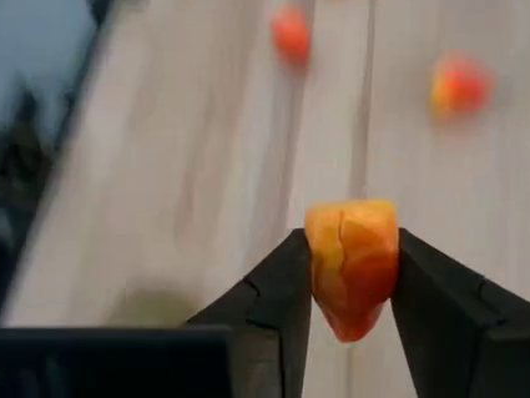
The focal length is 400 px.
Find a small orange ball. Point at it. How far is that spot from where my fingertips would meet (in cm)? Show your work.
Where the fingertips would meet: at (346, 245), depth ≈ 10.9 cm
Small orange ball: at (289, 29), depth ≈ 28.0 cm
Ahead = object depth - fingertip depth = 28.0 - 10.9 = 17.1 cm
Right of the fingertips ≈ -2.3 cm
Down from the fingertips ≈ -12.1 cm
Straight-line distance = sqrt(ahead^2 + right^2 + down^2) = sqrt(17.1^2 + (-2.3)^2 + (-12.1)^2) = 21.1 cm
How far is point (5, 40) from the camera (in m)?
1.608
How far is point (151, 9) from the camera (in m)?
0.346
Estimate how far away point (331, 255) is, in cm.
9.2
